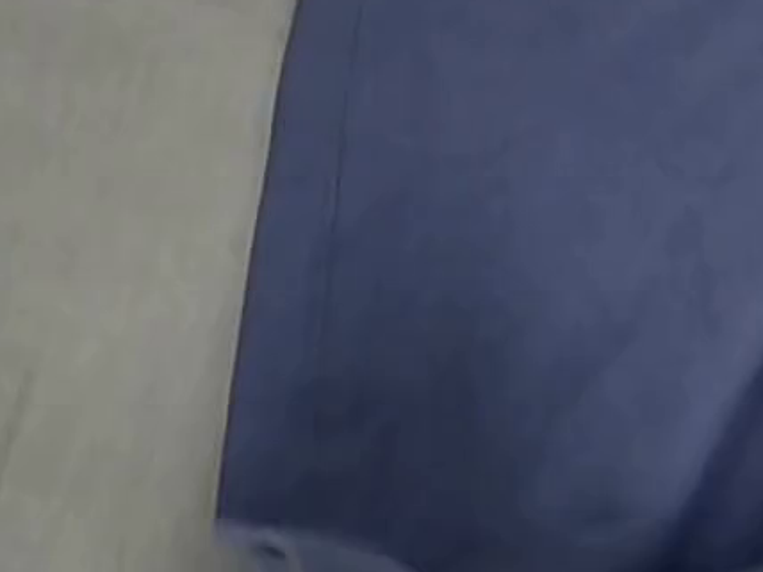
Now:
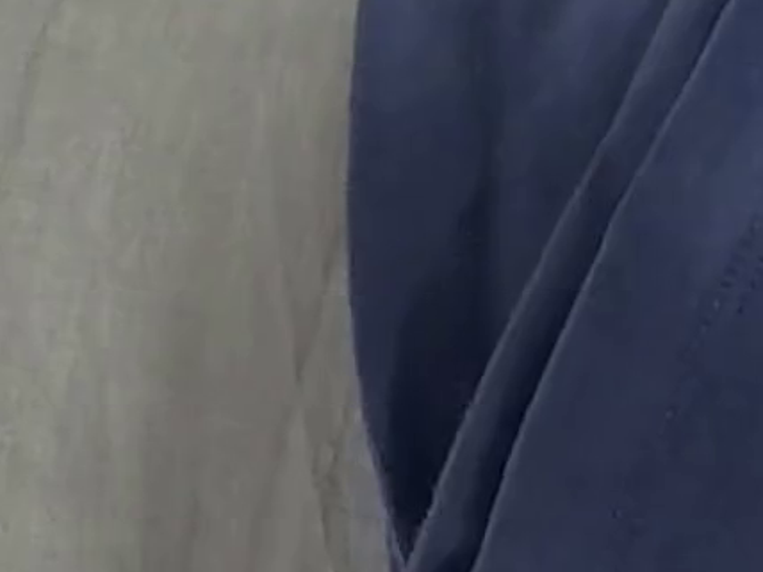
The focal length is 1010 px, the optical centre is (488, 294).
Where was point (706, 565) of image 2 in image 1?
out of view
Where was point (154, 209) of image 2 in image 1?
out of view
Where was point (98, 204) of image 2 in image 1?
out of view
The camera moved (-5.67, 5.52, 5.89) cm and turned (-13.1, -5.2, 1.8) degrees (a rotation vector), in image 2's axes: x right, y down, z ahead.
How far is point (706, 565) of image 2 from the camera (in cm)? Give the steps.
Match in image 1: out of view, so can't triangulate
Estimated depth ≈ 12.2 cm
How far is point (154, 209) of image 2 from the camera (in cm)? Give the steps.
Match in image 1: out of view, so can't triangulate
Estimated depth ≈ 13.5 cm
